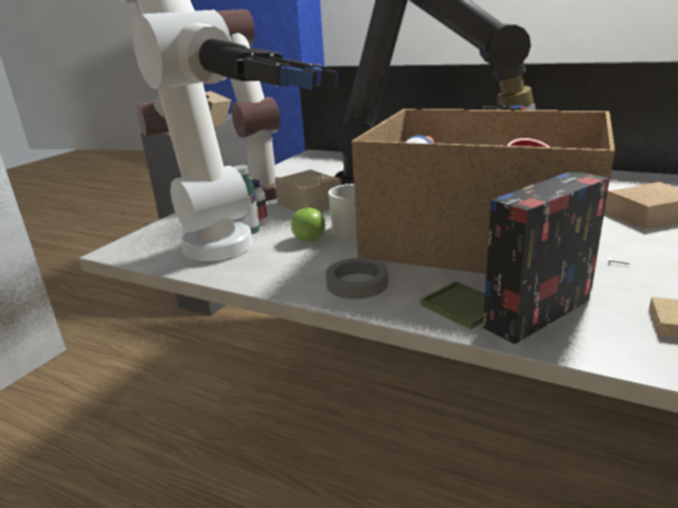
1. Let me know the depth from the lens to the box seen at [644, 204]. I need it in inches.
40.0 in, roughly.
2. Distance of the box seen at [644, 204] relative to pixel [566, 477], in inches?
Just about 28.4 in.
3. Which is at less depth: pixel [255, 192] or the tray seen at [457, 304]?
Looks like the tray seen at [457, 304].
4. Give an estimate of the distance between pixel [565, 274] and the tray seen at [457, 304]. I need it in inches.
roughly 6.3 in
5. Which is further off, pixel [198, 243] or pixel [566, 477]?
It would be pixel [566, 477].
